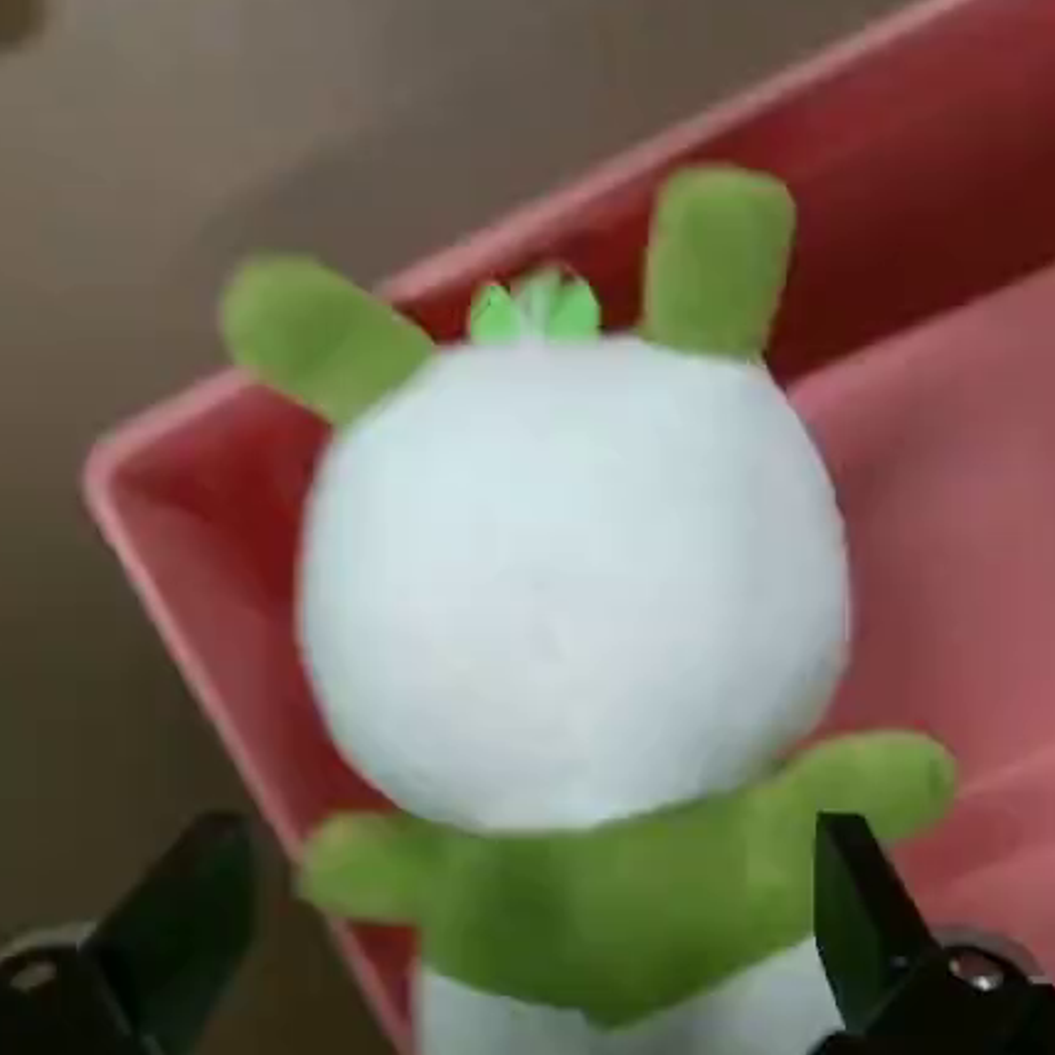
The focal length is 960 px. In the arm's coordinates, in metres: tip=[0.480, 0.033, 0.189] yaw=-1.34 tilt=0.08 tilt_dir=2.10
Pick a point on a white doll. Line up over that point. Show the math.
White doll: at (575, 595)
Spot straight below the gripper: (566, 728)
Offset right in the image: about 0.001 m
Offset up in the image: about 0.026 m
Image right, in the arm's axes = (cos(yaw), sin(yaw)) = (cos(-1.34), sin(-1.34)) = (0.229, -0.973)
Image up, in the arm's axes = (-sin(yaw), cos(yaw)) = (0.973, 0.229)
Move = offset right * image right + offset up * image up = 0.001 * (0.229, -0.973) + 0.026 * (0.973, 0.229) = (0.026, 0.005) m
Target = tip + move = (0.480, 0.033) + (0.026, 0.005) = (0.506, 0.038) m
Length of the move = sqrt(0.026^2 + 0.005^2) = 0.026 m
Lined up to begin with (within 0.02 m)? 0.026 >= 0.02, so no
